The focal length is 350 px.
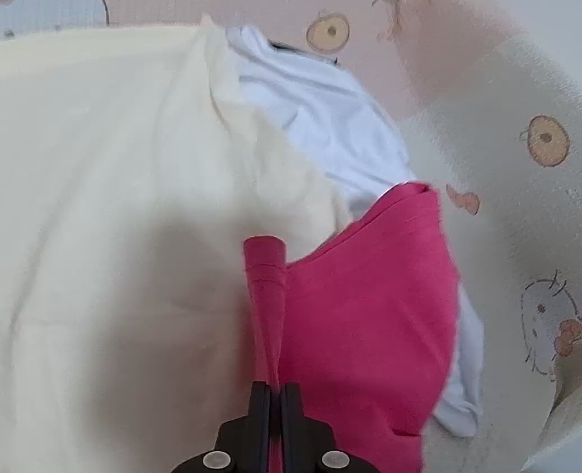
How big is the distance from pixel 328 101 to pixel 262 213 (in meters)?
0.140

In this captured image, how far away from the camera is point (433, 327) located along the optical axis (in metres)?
0.151

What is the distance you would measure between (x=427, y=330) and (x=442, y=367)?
0.82 inches

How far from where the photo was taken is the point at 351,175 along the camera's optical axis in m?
0.251

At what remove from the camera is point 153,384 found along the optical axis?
0.479 ft

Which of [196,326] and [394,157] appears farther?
[394,157]

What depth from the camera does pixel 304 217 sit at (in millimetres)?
215

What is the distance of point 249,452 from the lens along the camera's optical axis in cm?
7.0

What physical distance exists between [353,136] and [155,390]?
0.237 meters

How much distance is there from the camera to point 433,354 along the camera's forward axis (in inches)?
5.84

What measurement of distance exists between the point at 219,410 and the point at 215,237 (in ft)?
0.318

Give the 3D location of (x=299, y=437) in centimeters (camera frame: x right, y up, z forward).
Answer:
(0.2, -5.1, 7.7)

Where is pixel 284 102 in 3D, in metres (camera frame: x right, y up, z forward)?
(-0.005, 0.116, 0.280)

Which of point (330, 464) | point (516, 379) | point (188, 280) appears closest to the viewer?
point (330, 464)

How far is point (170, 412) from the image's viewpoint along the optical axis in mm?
142

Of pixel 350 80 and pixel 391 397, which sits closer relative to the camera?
pixel 391 397

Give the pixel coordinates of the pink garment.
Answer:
(368,310)

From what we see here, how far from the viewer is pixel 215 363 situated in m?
0.161
